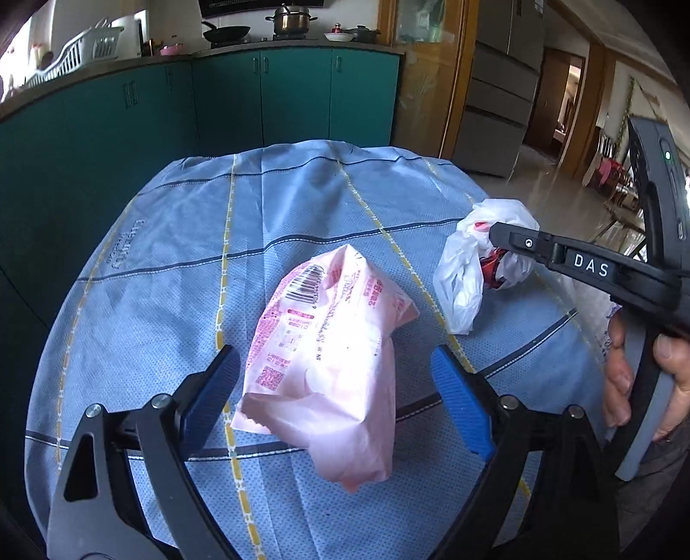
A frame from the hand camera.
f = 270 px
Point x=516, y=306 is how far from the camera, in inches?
Depth: 7.6 inches.
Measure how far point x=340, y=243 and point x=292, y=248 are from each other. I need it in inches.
1.7 inches or so.
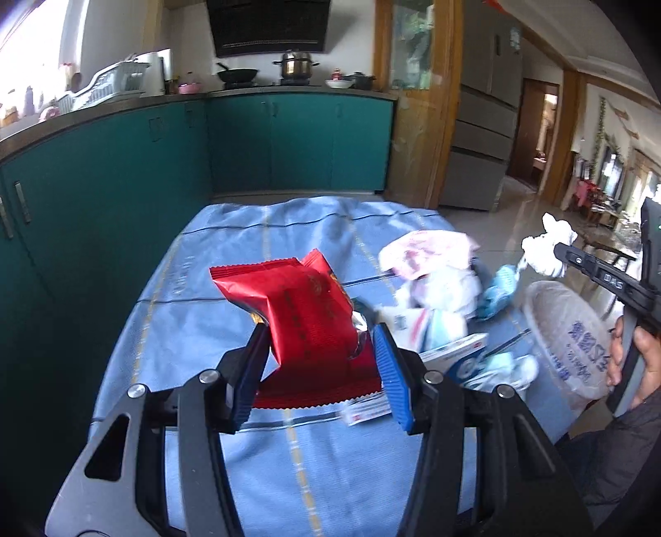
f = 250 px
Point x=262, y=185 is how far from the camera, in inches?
Depth: 66.8 inches.
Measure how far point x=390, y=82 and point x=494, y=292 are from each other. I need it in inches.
73.6 inches or so.
